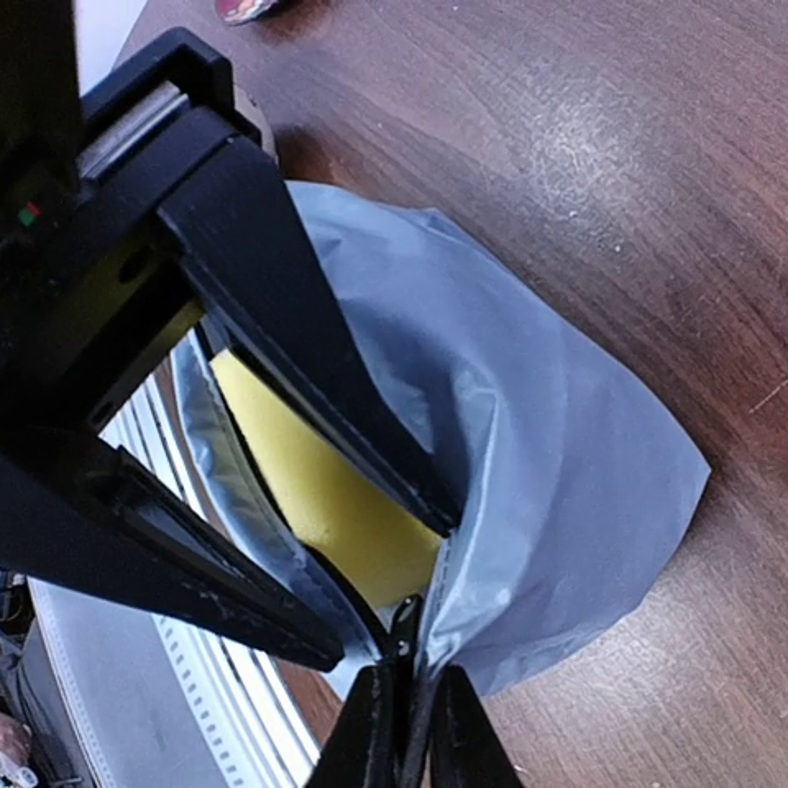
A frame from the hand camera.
If you guide a person facing the camera toward the grey pouch at 577,475 by clock directions, with 12 straight ahead, is it closer to 3 o'clock or 9 o'clock? Answer in JSON.
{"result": "9 o'clock"}
A vertical line sweeps across the photo from left to right. Which does it reach last, the yellow sponge at 332,508 or the grey pouch at 577,475? Answer in JSON.
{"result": "the grey pouch"}
